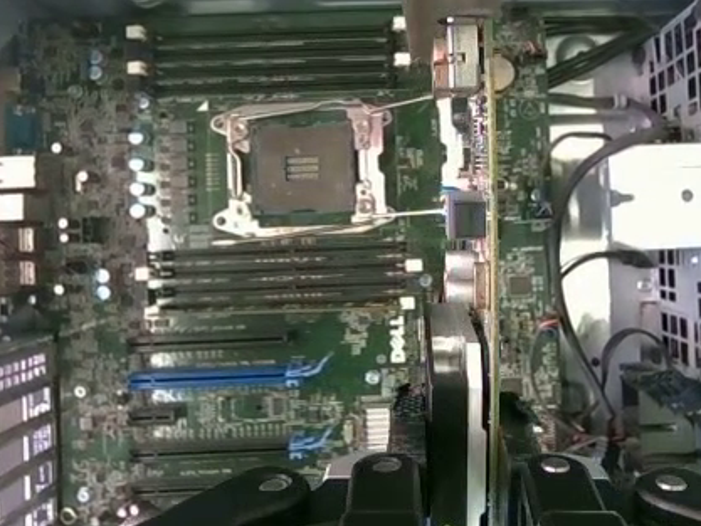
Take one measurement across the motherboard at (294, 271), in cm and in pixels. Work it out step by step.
Real size ≈ 29.8 cm
Edge pixels: (7, 289), (544, 257)
Size in the image = √((544 - 7)² + (289 - 257)²) = 538 px
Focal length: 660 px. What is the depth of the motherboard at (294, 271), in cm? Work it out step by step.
Distance = focal length × real size / size in the image = 660 × 29.8 / 538 = 36.6 cm
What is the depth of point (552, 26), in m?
0.397
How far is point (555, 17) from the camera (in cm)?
39.5
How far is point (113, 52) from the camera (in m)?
0.379
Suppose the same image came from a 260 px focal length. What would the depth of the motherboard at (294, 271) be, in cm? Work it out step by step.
Distance = focal length × real size / size in the image = 260 × 29.8 / 538 = 14.4 cm
